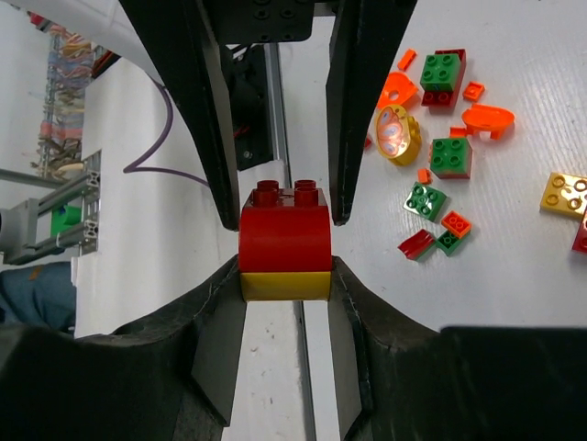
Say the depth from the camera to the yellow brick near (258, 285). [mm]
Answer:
130 mm
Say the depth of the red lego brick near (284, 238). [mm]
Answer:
128 mm
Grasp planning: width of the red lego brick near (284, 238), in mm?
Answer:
32 mm
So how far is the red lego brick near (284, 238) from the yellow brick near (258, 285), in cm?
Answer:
2.0 cm
